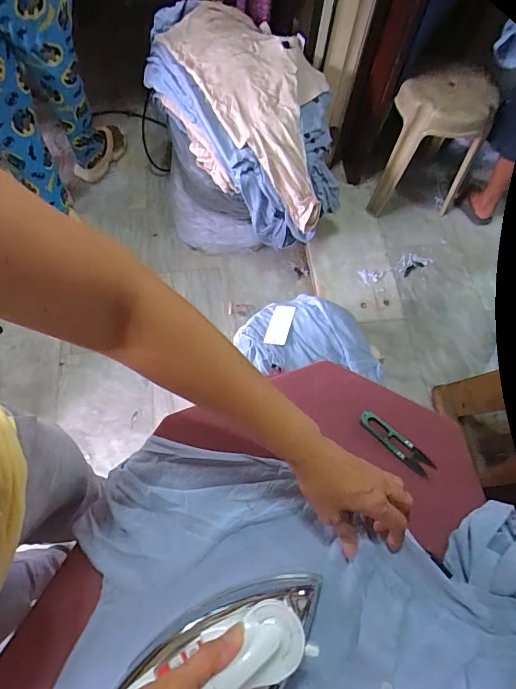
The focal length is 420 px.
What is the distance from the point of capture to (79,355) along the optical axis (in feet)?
4.511

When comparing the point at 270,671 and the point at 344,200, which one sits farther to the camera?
the point at 344,200

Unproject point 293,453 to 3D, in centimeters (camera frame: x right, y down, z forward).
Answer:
(3.2, 10.0, 38.6)

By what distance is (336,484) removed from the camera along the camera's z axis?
40.1 centimetres

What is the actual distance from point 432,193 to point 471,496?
1.641m

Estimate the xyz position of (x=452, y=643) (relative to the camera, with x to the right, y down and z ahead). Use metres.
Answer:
(0.187, 0.288, 0.405)

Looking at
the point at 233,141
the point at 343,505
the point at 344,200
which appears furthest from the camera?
the point at 344,200

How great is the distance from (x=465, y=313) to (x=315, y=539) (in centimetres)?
126.0

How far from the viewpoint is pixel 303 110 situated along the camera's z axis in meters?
1.228

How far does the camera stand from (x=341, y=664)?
1.328 ft

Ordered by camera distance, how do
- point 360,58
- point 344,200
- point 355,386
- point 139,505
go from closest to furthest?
point 139,505 → point 355,386 → point 360,58 → point 344,200

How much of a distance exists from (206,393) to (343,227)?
139.7 cm

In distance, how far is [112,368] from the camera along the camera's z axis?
4.521 ft

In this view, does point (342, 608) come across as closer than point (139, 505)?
Yes

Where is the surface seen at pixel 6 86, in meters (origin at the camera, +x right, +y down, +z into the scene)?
(-0.674, -0.691, 1.124)

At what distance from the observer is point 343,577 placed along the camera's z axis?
1.452 feet

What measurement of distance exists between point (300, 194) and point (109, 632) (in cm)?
116.2

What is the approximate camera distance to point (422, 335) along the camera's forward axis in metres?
1.462

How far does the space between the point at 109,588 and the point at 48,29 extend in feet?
4.125

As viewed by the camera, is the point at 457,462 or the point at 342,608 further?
the point at 457,462

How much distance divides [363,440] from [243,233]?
1.119 metres

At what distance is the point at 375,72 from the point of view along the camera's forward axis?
141.8cm

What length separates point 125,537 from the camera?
0.451m
